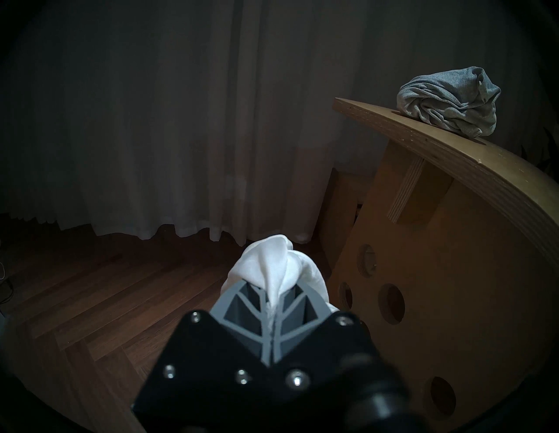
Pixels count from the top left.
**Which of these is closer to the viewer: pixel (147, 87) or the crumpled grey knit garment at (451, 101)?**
the crumpled grey knit garment at (451, 101)

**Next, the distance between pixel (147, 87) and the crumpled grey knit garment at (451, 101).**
90.7 cm

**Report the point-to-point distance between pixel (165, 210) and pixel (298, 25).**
98.5 cm

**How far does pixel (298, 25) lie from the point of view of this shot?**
65.0 cm

